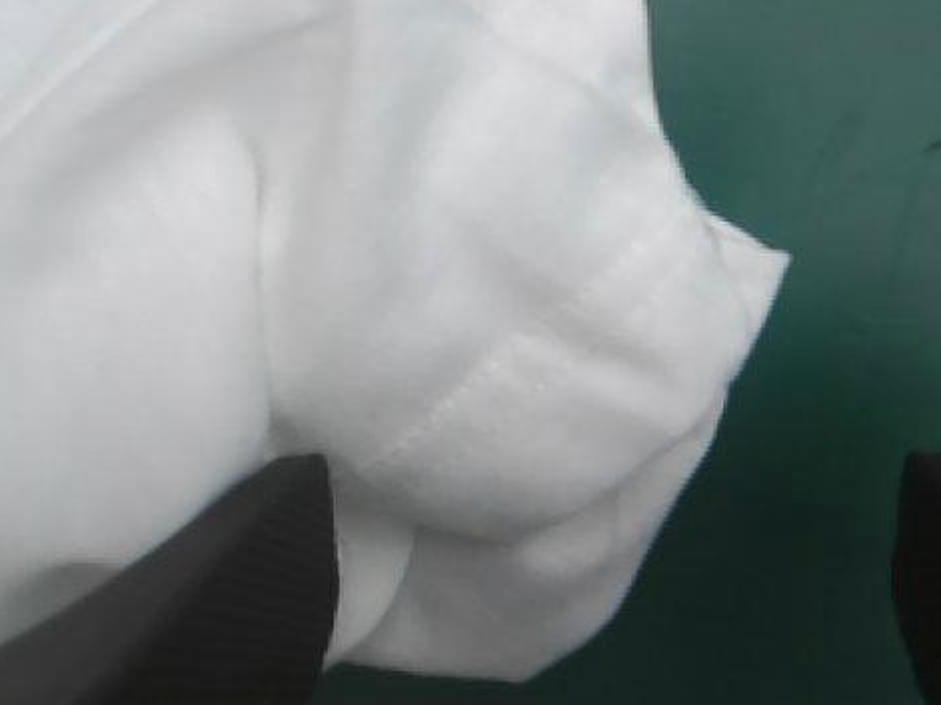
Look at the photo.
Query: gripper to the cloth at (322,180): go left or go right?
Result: left
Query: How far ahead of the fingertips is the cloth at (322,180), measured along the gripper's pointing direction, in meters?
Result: 0.01 meters
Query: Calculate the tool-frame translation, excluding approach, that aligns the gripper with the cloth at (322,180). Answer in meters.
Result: 0.03 meters to the left; 0.04 meters up
